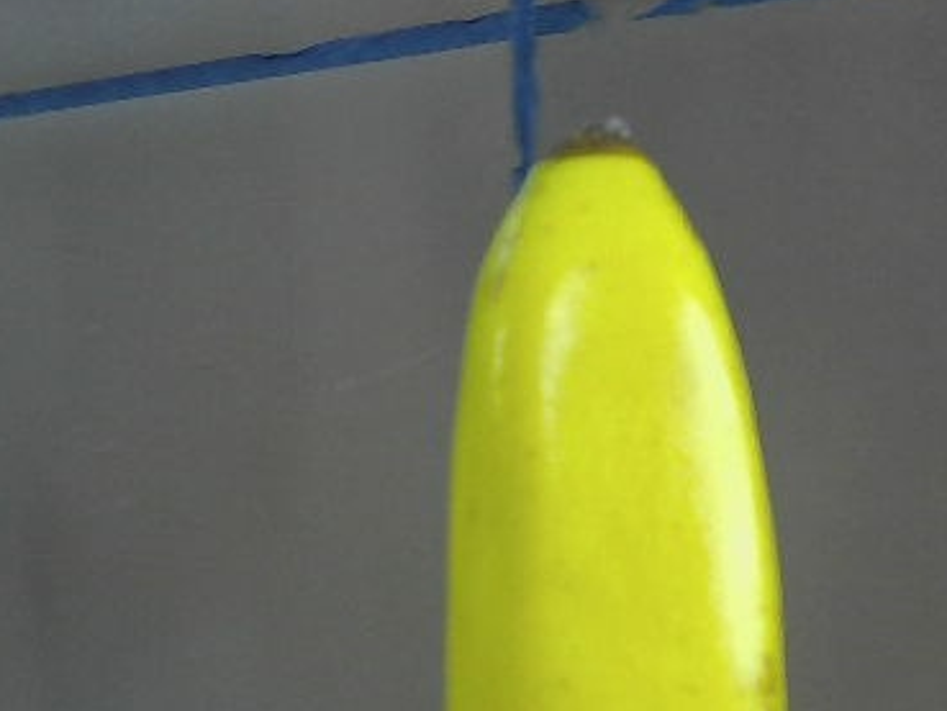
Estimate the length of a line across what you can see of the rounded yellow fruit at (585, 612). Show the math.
True size ≈ 3.4 cm
Opposite edges: (450, 612), (778, 612)
Apparent size = 778 − 450 = 328 px
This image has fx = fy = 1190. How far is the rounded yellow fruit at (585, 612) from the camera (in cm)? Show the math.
Depth = focal length × true size / apparent size = 1190 × 3.4 / 328 = 12.3 cm
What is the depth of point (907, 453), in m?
0.354
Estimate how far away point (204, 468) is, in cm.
47.3
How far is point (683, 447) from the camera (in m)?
0.118
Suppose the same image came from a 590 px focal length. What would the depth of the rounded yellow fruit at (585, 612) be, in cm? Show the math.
Depth = focal length × true size / apparent size = 590 × 3.4 / 328 = 6.1 cm
